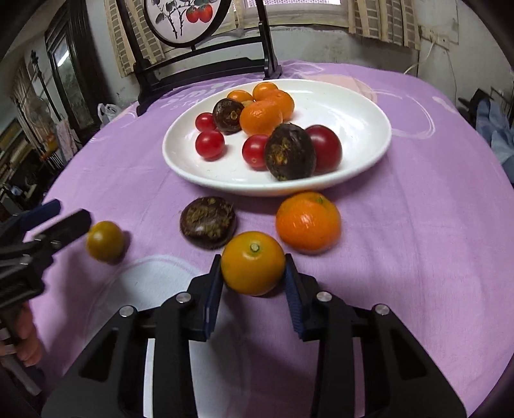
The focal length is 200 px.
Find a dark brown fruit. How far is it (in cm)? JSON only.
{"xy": [208, 222], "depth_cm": 13.4}
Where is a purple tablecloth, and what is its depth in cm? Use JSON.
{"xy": [417, 244], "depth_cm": 11.0}
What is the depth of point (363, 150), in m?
0.17
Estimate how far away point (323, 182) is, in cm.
12.0
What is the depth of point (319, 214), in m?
0.11
